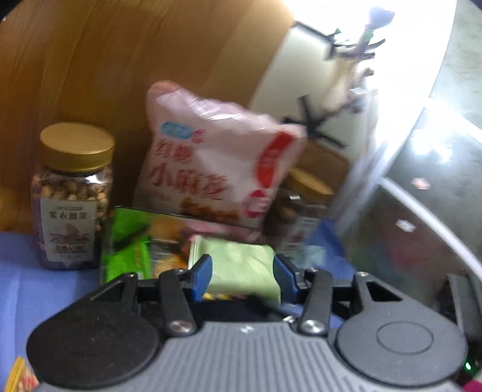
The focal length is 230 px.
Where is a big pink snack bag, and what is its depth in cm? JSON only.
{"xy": [211, 157], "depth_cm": 25.8}
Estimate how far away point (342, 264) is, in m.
0.49
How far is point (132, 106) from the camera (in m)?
0.23
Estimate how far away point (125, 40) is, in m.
0.17
